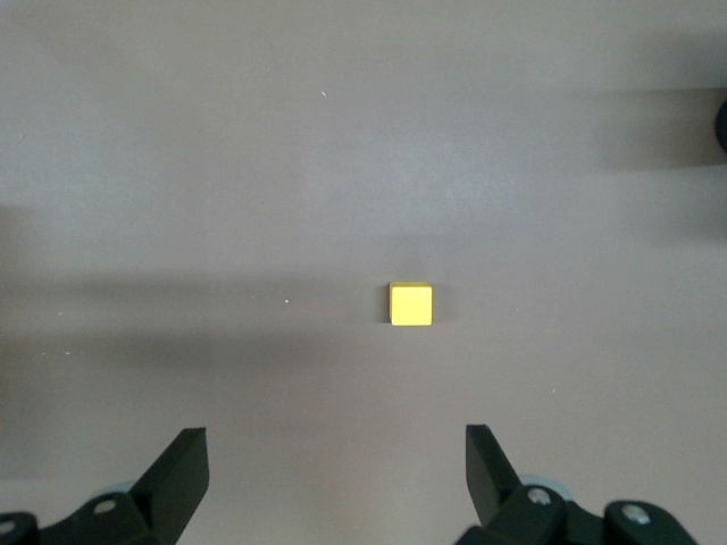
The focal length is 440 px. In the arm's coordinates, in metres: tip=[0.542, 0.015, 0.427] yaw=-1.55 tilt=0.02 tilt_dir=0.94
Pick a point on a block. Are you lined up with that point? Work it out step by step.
Block: at (410, 304)
Spot straight below the gripper: (360, 284)
Offset right in the image ≈ 0.065 m
Offset up in the image ≈ -0.019 m
Image right, in the arm's axes = (cos(yaw), sin(yaw)) = (cos(-1.55), sin(-1.55)) = (0.021, -1.000)
Image up, in the arm's axes = (-sin(yaw), cos(yaw)) = (1.000, 0.021)
Move = offset right × image right + offset up × image up = 0.065 × (0.021, -1.000) + (-0.019) × (1.000, 0.021) = (-0.018, -0.065) m
New position = tip + move = (0.542, 0.015) + (-0.018, -0.065) = (0.524, -0.050) m
Distance to move = √((-0.018)² + (-0.065)²) = 0.067 m
Lined up (within 0.02 m)? 0.067 ≥ 0.02, so no
